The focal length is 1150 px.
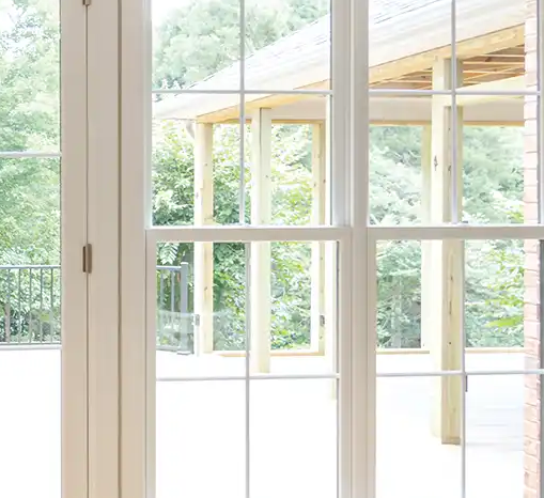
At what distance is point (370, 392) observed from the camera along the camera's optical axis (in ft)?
14.0

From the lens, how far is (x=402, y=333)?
4316mm

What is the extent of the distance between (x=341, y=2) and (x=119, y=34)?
840 mm

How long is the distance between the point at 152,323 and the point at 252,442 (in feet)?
1.89

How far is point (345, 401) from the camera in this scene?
425 cm

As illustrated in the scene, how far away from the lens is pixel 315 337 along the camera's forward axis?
4.26 meters

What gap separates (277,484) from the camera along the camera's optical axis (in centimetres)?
425

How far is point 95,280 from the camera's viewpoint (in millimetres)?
4035

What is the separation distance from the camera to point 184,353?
4172 millimetres

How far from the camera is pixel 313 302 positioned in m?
4.27

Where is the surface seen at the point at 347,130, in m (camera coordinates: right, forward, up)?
(0.28, 4.28, 0.44)

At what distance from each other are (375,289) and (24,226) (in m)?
1.30

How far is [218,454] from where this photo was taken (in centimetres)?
420

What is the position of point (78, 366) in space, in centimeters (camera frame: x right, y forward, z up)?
(-68, 403, -41)

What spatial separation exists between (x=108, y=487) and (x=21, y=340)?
60 cm

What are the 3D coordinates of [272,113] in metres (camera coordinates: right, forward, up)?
(0.00, 4.23, 0.49)

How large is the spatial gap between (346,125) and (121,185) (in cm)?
87

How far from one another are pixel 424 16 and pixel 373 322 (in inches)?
45.6
